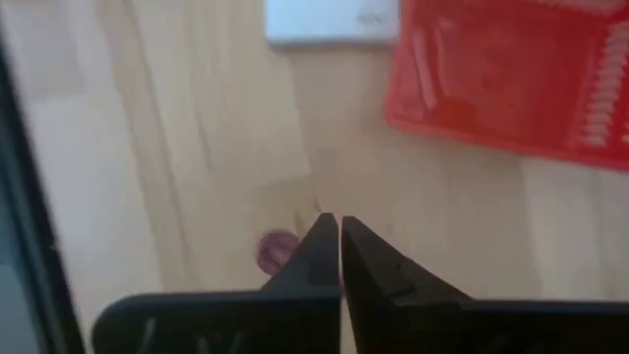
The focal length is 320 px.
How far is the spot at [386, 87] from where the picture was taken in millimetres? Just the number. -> 210
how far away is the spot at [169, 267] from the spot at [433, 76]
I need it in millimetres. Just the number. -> 220
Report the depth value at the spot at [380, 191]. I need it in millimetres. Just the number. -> 217
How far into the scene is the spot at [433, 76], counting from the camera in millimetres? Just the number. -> 206
